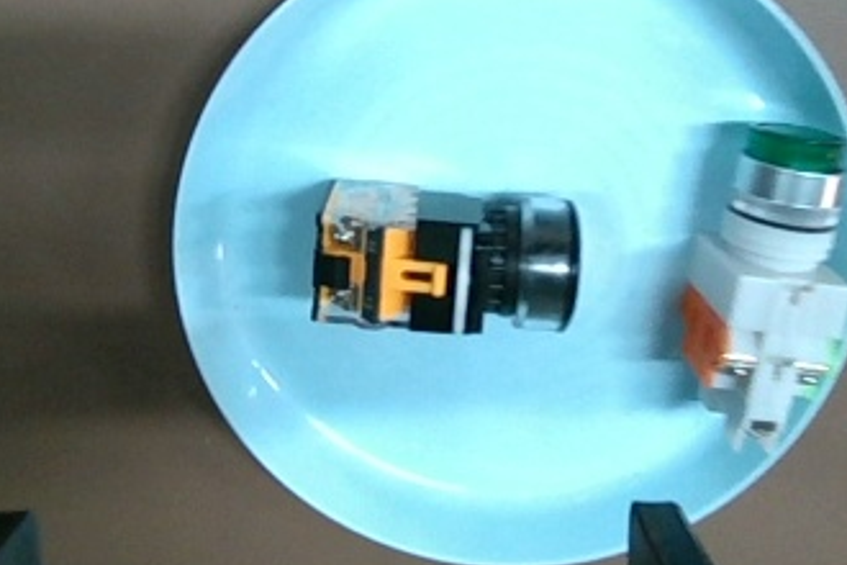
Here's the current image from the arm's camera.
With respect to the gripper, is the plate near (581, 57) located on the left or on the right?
right
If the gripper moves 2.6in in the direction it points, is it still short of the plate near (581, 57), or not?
yep
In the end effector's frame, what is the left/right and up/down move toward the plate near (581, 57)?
2.3in right and 3.1in up
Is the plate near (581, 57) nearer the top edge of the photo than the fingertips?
yep
